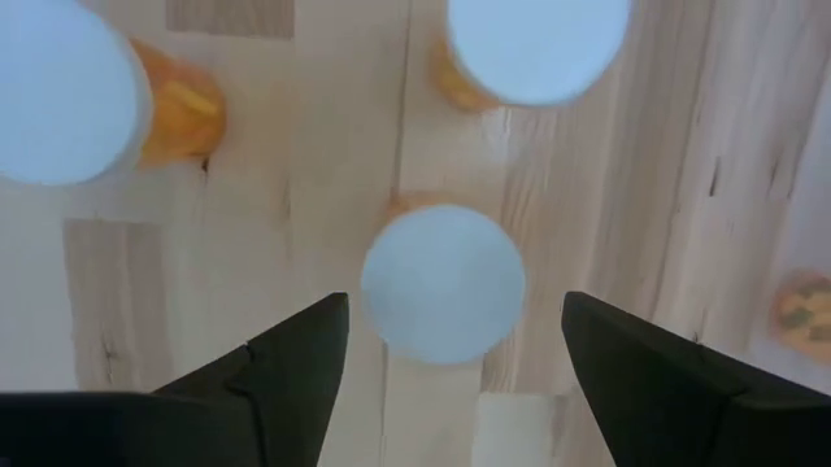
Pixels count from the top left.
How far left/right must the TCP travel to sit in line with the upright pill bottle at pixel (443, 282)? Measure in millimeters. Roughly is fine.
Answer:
left: 4 mm
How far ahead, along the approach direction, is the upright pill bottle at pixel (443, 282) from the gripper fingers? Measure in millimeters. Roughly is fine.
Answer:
about 7 mm
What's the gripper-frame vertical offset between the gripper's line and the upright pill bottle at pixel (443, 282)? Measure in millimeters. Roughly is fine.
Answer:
up: 4 mm
